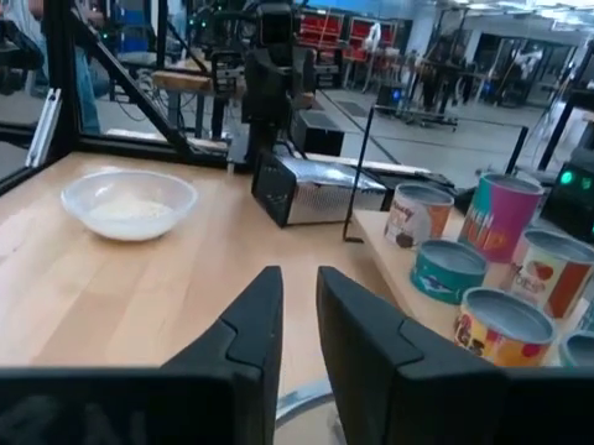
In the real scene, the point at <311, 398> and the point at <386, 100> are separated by 4.828 m, point to point.
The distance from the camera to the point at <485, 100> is 4.773 m.
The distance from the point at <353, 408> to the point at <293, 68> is 0.521 m.
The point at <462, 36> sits 4.545 m from the camera.
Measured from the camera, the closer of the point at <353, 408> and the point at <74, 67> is the point at <353, 408>.
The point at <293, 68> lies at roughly 0.540 m from the camera.
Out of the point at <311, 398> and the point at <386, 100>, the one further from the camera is the point at <386, 100>.
